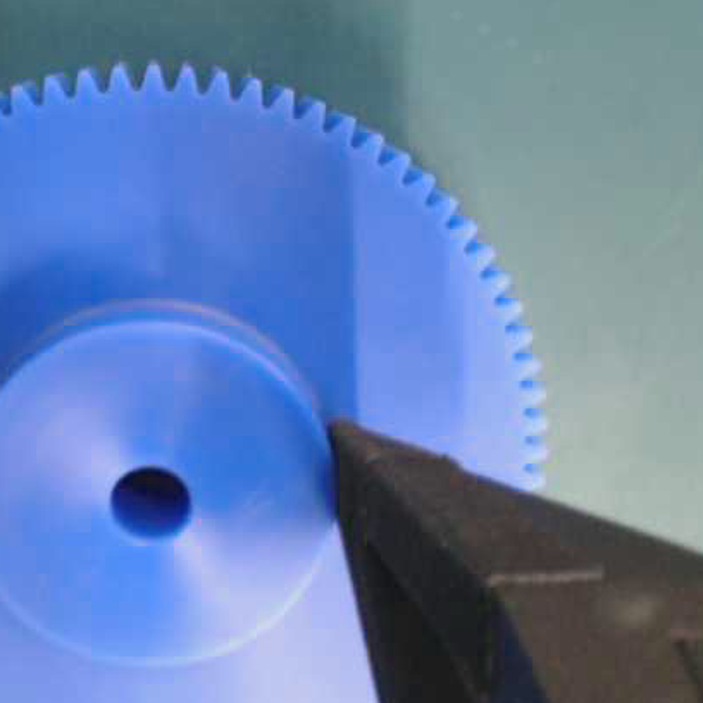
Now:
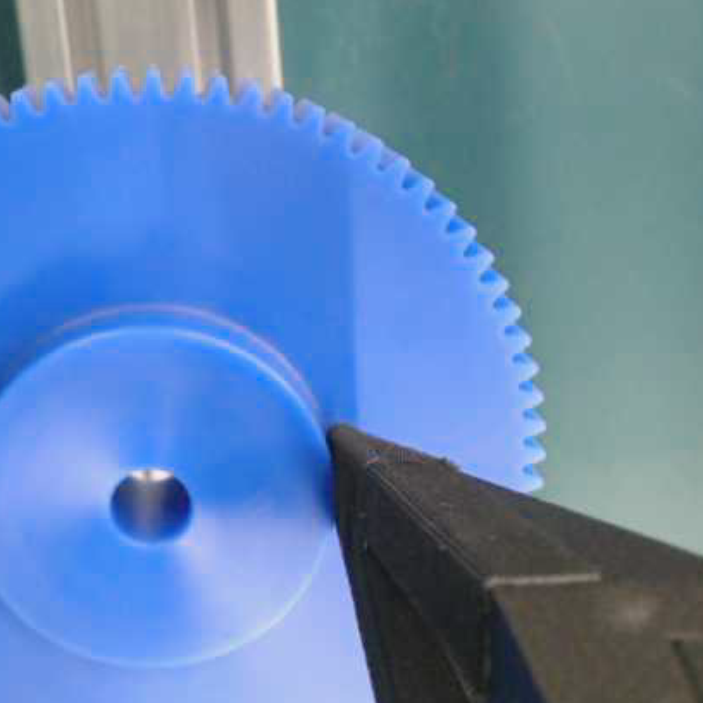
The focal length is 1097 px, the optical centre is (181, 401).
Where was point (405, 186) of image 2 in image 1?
moved
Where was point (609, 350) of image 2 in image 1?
out of view
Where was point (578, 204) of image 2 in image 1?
out of view
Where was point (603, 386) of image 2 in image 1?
out of view
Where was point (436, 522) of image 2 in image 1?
on the gripper
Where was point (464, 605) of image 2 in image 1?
on the gripper
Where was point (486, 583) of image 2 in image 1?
on the gripper
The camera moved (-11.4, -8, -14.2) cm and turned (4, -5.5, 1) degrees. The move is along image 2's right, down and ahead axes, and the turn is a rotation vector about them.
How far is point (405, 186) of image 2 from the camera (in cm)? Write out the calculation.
Same point in image 1: it moved, so can't triangulate
Estimated depth ≈ 16.2 cm
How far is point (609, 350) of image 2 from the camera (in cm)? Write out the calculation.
Same point in image 1: out of view, so can't triangulate
Estimated depth ≈ 29.7 cm
